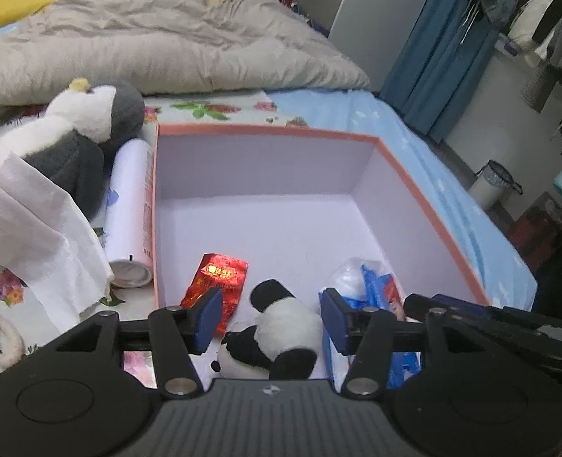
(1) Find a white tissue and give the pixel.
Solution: (33,228)
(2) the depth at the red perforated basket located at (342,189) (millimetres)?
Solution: I can't find the red perforated basket in this picture.
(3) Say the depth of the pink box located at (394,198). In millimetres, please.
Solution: That's 406 mm.
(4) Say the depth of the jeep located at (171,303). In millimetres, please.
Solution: I don't see any jeep in this image.
